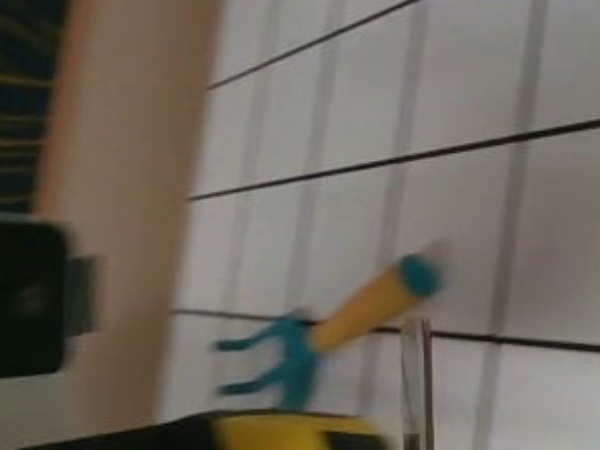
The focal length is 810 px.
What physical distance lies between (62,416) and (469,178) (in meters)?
0.258

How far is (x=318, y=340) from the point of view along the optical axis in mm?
483

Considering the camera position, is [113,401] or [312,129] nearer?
[312,129]

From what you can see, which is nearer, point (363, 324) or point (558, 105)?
point (558, 105)

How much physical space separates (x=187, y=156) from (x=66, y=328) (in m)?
0.549

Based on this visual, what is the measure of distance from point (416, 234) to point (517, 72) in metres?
0.102

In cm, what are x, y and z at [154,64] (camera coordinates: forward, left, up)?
(80.9, 13.3, 14.8)

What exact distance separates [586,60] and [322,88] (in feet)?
0.790

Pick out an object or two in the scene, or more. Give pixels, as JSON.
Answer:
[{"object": "card", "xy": [418, 422]}]

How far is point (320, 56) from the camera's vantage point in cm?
59.2

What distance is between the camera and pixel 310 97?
0.591 metres

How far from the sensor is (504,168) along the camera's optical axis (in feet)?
1.311

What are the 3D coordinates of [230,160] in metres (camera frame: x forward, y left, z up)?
(0.690, 0.055, 0.051)

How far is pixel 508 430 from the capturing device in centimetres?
35.7

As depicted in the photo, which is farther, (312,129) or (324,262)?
(312,129)

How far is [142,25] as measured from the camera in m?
0.807

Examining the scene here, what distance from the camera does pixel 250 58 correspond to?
0.694 m

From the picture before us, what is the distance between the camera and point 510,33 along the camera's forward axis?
417mm
